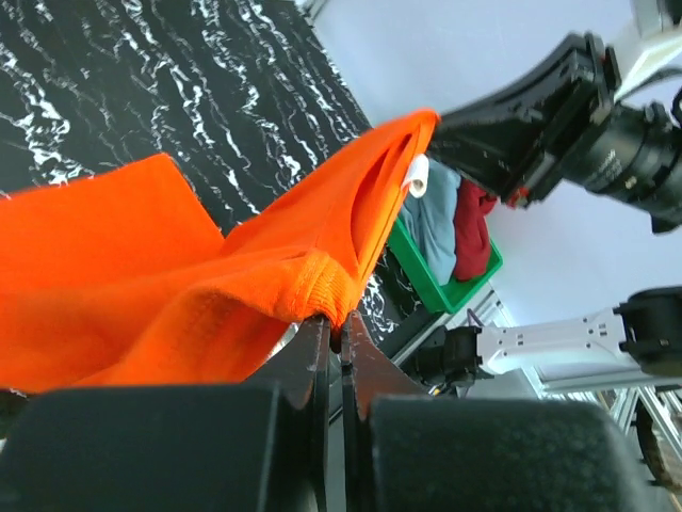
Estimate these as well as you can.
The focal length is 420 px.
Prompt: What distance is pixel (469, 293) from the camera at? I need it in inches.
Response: In camera coordinates, pixel (469, 293) has a depth of 32.1 in.

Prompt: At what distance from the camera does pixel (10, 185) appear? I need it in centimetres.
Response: The range from the camera to pixel (10, 185) is 48.3 cm.

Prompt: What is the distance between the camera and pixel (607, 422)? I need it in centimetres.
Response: From the lens, pixel (607, 422) is about 3.3 cm away.

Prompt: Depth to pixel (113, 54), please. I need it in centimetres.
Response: Along the camera's viewing axis, pixel (113, 54) is 61.7 cm out.

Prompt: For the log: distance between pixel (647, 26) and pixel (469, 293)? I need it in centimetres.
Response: Pixel (647, 26) and pixel (469, 293) are 63.4 cm apart.

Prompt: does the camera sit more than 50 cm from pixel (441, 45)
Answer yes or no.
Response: yes

